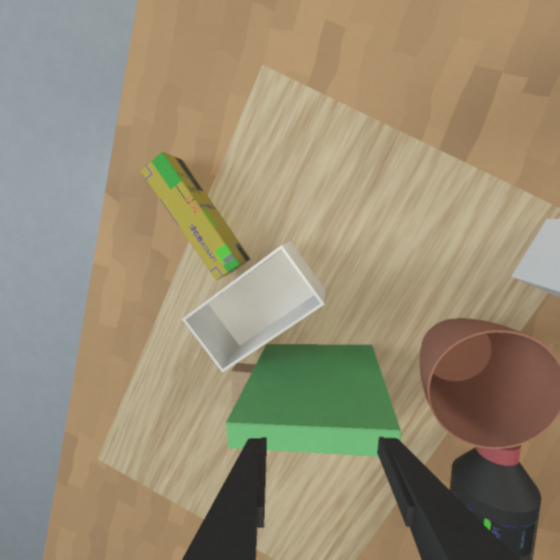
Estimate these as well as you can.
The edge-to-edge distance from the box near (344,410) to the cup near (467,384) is 0.028 m.
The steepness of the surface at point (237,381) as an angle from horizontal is 1 degree.
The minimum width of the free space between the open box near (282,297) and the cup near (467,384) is 0.083 m.
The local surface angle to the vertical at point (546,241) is 0 degrees.
